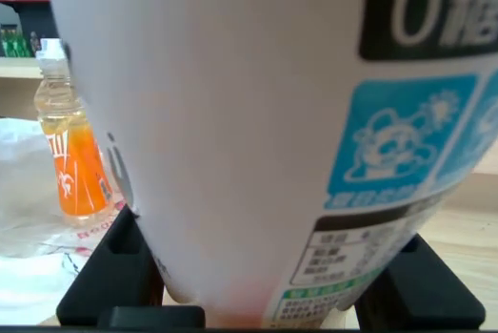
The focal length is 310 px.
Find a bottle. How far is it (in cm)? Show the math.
Pixel: (83, 185)
Edge pixels: (45, 39), (92, 222)
Size in pixels = sqrt((92 - 45)^2 + (222 - 39)^2) = 189 px
Real size: about 23.0 cm
Distance = focal length * real size / size in pixels = 310 * 23.0 / 189 = 37.7 cm
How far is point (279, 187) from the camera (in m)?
0.048
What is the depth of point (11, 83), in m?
0.636
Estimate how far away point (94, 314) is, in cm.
6.4
